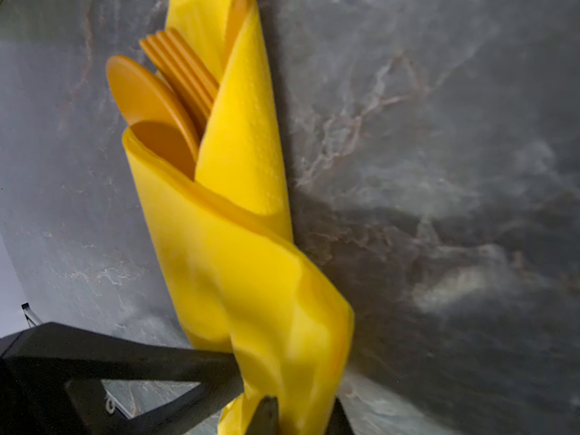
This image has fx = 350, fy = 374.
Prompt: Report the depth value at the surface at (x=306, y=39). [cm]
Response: 8.3 cm from the camera.

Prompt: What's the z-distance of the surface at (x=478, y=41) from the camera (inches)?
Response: The camera is 2.4 in from the surface at (x=478, y=41).

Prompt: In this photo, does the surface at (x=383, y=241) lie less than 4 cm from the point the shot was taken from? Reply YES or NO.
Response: NO.

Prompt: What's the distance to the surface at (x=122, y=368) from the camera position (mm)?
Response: 129 mm.

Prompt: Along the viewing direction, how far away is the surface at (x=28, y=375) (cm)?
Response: Its depth is about 12.9 cm.

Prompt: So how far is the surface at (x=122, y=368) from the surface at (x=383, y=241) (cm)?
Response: Looks like 10.4 cm.

